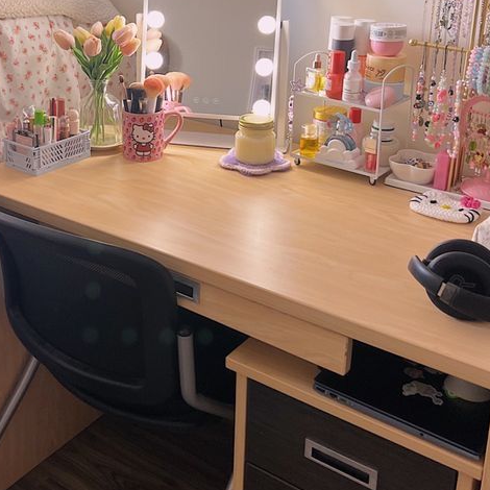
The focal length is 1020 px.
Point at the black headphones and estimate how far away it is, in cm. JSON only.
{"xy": [468, 283], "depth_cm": 144.2}
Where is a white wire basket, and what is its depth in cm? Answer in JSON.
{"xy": [47, 154], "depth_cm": 190.3}
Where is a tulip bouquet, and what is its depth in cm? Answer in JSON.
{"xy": [99, 71], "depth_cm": 202.3}
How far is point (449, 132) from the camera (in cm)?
183.4
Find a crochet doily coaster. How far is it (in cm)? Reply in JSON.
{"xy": [254, 168], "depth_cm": 192.4}
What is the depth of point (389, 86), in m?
1.869
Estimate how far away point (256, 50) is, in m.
2.054
